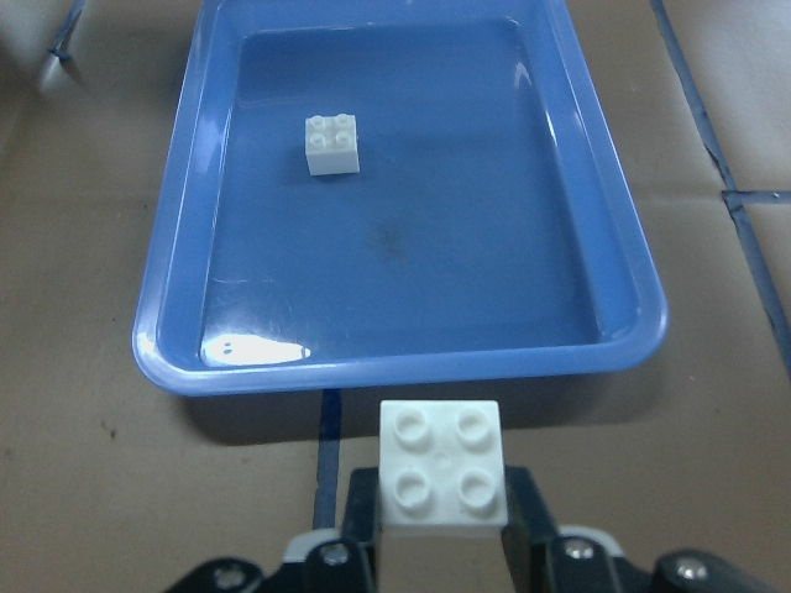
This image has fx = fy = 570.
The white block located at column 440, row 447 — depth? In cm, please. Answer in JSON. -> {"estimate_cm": 14.7}
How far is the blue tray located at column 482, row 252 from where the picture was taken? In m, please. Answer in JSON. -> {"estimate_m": 0.337}
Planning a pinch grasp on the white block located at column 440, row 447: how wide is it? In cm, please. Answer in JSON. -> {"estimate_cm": 3.1}
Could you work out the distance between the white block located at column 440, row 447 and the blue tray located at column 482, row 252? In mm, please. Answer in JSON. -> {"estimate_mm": 205}
